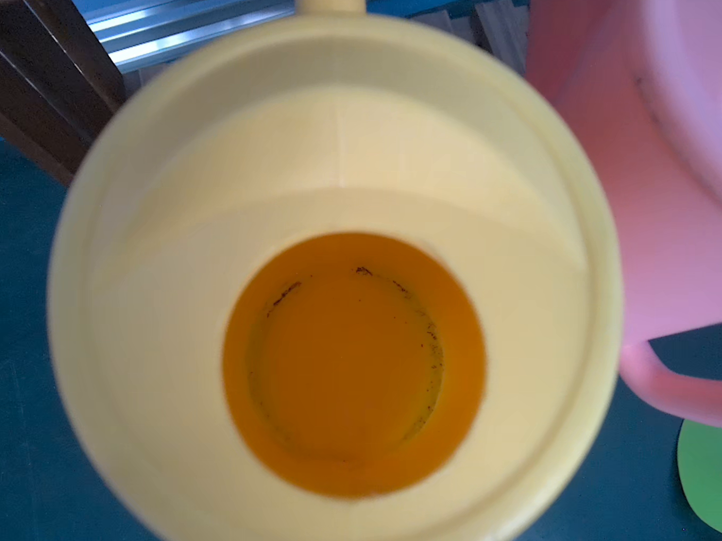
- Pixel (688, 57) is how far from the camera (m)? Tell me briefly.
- Along the camera's viewing axis, pixel (688, 57) is 0.066 m out.
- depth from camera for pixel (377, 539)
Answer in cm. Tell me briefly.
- Relative to the camera, pixel (377, 539) sits at a depth of 4.8 cm.
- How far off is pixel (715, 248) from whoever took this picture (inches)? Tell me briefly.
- Pixel (715, 248) is at a depth of 2.9 in.
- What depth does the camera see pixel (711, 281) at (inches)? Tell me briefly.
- Measured from the camera, pixel (711, 281) is 3.2 in away.
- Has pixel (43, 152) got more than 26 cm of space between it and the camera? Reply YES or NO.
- NO
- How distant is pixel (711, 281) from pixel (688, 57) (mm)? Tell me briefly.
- Measured point to point, pixel (688, 57) and pixel (711, 281) are 47 mm apart.
